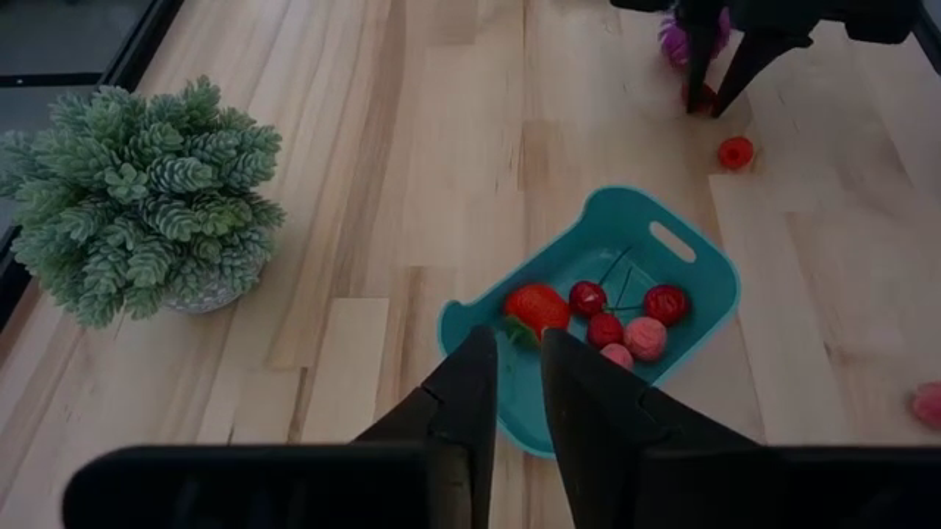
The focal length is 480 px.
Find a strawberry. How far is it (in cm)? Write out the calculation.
Position in the image: (537, 313)
Edges: (508, 321), (568, 307)
Size in the image = √((568 − 508)² + (321 − 307)²) = 62 px
True size ≈ 3.8 cm
Distance = focal length × true size ÷ size in the image = 480 × 3.8 ÷ 62 = 29.4 cm
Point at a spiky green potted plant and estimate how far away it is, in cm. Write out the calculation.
Position in the image: (144, 219)
Edges: (129, 95), (161, 304)
Size in the image = √((161 − 129)² + (304 − 95)²) = 211 px
True size ≈ 11.5 cm
Distance = focal length × true size ÷ size in the image = 480 × 11.5 ÷ 211 = 26.2 cm
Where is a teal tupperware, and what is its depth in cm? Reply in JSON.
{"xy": [622, 213], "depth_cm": 30.4}
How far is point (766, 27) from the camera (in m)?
0.286
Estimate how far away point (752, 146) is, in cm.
34.9
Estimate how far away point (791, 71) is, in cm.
40.6
